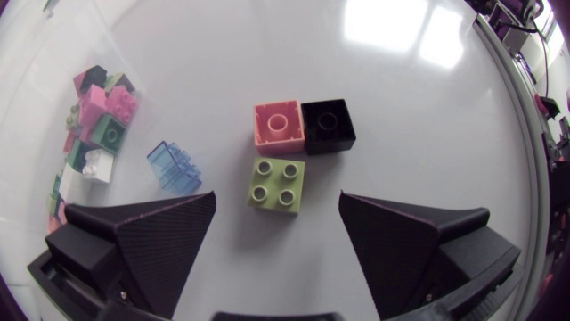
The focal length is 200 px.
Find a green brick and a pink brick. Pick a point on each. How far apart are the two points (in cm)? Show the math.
Green brick: pixel (272, 181), depth: about 12.0 cm
Pink brick: pixel (278, 123), depth: about 13.7 cm
Difference across the image: about 3.7 cm
Depth difference = 13.7 - 12.0 = 1.7 cm
Distance = sqrt(difference across the image^2 + depth difference^2) = sqrt(3.7^2 + 1.7^2) = 4.1 cm
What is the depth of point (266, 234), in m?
0.126
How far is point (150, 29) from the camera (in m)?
0.268
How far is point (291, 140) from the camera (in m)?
0.125
